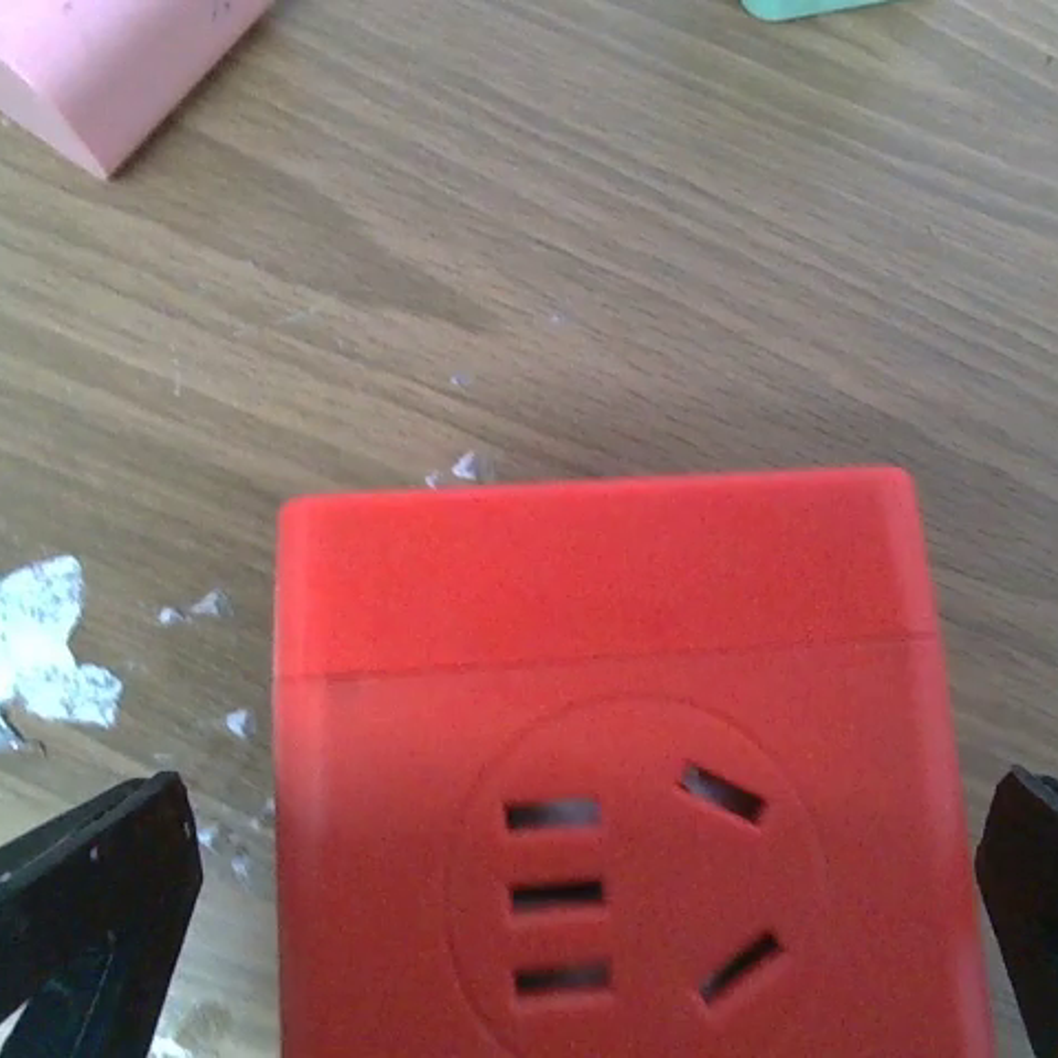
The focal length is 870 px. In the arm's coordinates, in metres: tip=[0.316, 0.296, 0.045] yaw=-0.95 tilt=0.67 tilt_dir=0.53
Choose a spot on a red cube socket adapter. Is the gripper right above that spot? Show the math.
Red cube socket adapter: pixel (620, 787)
Going straight down, the gripper lands at: (592, 829)
Error right in the image ≈ 0.000 m
Error up in the image ≈ 0.006 m
Image right, in the arm's axes = (cos(yaw), sin(yaw)) = (cos(-0.95), sin(-0.95)) = (0.582, -0.813)
Image up, in the arm's axes = (-sin(yaw), cos(yaw)) = (0.813, 0.582)
Move = error right × image right + error up × image up = 0.000 × (0.582, -0.813) + 0.006 × (0.813, 0.582) = (0.005, 0.003) m
New position = tip + move = (0.316, 0.296) + (0.005, 0.003) = (0.321, 0.299) m
Length of the move = √(0.005² + 0.003²) = 0.006 m
Lined up (within 0.02 m)? 0.006 < 0.02, so yes
